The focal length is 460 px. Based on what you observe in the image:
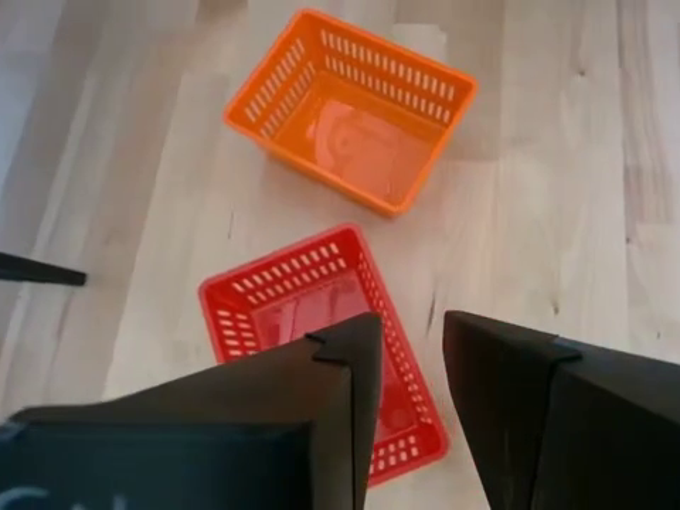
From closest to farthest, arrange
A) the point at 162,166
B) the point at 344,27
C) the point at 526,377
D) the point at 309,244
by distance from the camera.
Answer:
the point at 526,377, the point at 309,244, the point at 344,27, the point at 162,166

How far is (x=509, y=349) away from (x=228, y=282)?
0.823ft

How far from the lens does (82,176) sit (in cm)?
41.1

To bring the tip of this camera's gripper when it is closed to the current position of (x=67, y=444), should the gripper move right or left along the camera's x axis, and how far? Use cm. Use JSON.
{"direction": "left", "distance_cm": 3.7}

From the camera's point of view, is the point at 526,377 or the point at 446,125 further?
the point at 446,125

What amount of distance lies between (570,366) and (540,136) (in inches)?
13.78

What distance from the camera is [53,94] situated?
1.455 ft

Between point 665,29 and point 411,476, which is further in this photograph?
point 665,29

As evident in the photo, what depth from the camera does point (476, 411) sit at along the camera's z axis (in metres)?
0.09

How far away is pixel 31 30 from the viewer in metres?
0.47

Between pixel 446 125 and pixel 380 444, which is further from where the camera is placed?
pixel 446 125

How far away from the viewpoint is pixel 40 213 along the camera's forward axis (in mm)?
405

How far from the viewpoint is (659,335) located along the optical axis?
0.31m

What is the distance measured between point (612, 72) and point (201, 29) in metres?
0.37

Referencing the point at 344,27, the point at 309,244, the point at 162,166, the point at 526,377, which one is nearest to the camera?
the point at 526,377

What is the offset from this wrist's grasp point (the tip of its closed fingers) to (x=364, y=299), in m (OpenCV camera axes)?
(0.002, 0.013, 0.234)

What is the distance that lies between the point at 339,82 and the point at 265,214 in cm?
13.3

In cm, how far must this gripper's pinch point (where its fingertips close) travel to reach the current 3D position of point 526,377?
4.1

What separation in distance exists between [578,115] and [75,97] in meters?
0.45

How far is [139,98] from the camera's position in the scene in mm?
428

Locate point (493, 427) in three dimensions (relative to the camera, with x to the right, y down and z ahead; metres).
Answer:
(0.027, 0.030, 0.079)

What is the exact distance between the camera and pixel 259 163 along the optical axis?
39.1 cm

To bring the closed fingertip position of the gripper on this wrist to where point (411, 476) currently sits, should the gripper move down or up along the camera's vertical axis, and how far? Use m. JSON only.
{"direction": "down", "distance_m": 0.128}

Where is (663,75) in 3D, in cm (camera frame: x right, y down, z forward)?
(27.2, -15.1, 36.8)

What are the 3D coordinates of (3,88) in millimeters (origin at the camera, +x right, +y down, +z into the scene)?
(-320, -159, 454)

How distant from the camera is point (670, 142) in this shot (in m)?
0.35

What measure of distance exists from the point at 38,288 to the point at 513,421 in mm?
414
